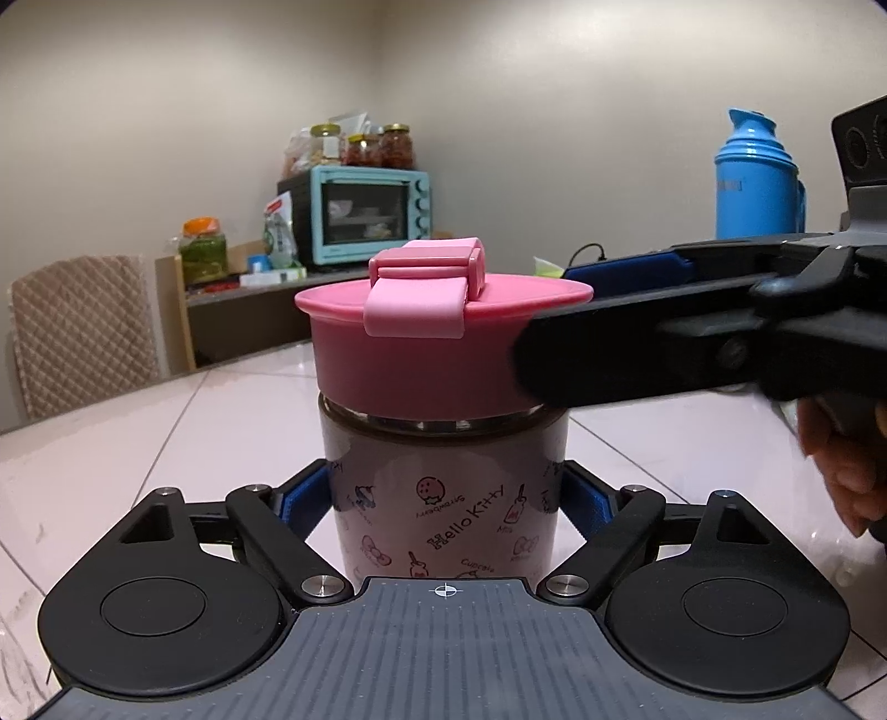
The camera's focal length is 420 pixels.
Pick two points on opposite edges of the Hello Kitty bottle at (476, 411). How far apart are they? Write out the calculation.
True size ~ 6.4 cm
Edges: (320, 408), (565, 413)
Apparent size = sqrt((565 - 320)**2 + (413 - 408)**2) = 245 px
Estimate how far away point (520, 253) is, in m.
1.16
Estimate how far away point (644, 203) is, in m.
0.89
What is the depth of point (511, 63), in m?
0.99
